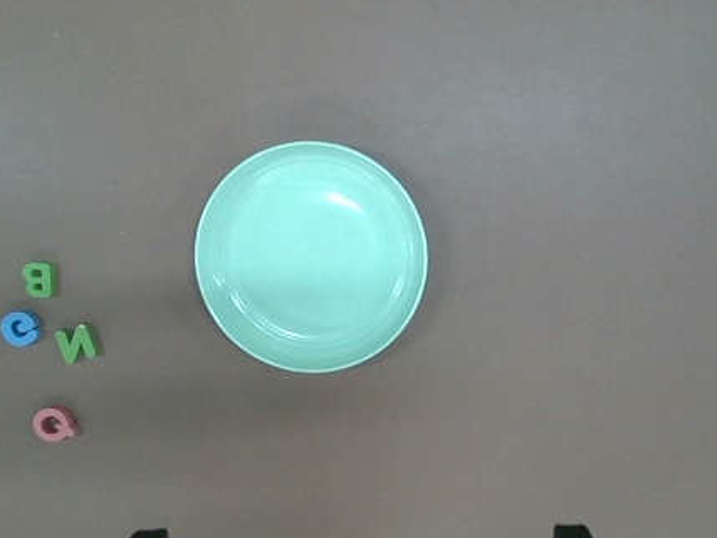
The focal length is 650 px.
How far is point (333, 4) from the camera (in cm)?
54.5
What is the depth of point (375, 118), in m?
0.56
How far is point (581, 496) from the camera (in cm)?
62.3
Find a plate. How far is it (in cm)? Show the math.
Location: (309, 236)
Edges: (195, 257), (427, 257)
Size in pixels = 427 - 195 = 232 px
True size ≈ 19.8 cm
Distance = focal length · true size / size in pixels = 650 · 19.8 / 232 = 55.5 cm
